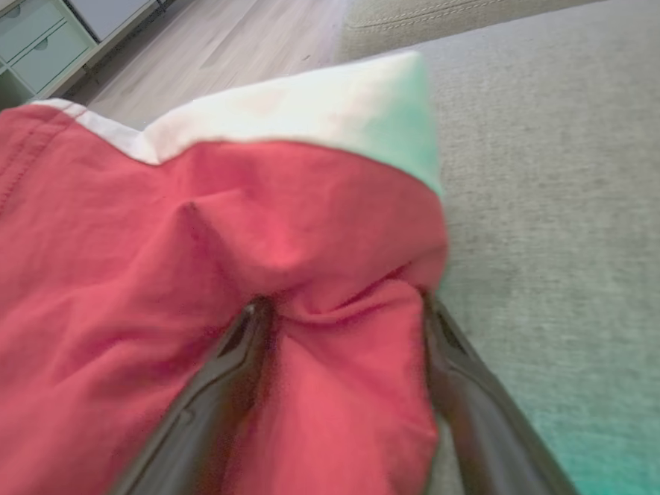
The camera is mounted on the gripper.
Measure the surface at 579,388 to the garment located at 82,278, straight line.
=> 13.0 centimetres.
Estimate how far from the lens the surface at 579,388 is.
=> 7.4 centimetres.
Is the garment located at 82,278 set back farther from the camera than the surface at 638,391? Write 1 for yes and 0 for no.
=> 1
Which has the larger depth value, the surface at 485,223 or the surface at 506,324?
=> The surface at 485,223.
Depth estimate for the surface at 106,211, please.
=> 11.4 centimetres.
which is nearer, the surface at 444,309 or the surface at 282,23
=> The surface at 444,309.
